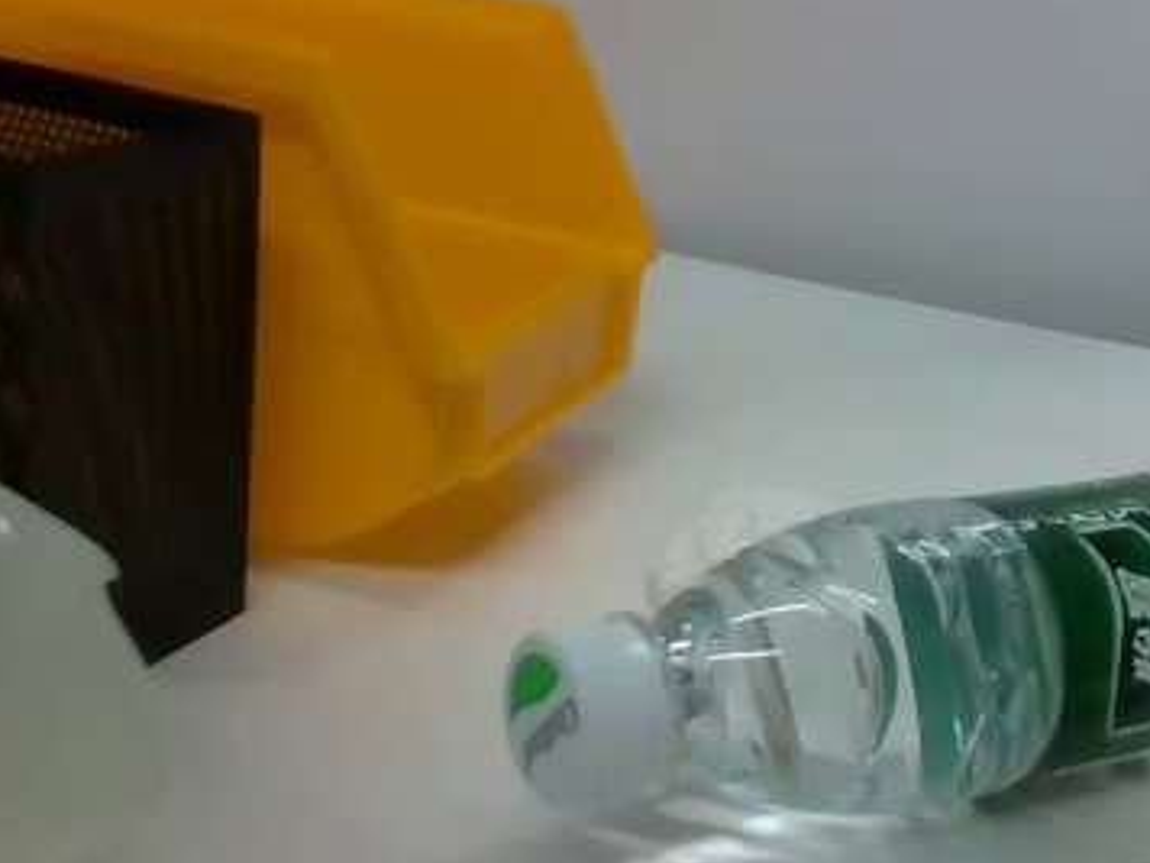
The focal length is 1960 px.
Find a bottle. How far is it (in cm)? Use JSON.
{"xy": [912, 657], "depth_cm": 35.1}
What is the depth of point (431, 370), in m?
0.427
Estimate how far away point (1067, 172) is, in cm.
78.2
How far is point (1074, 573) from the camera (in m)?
0.373
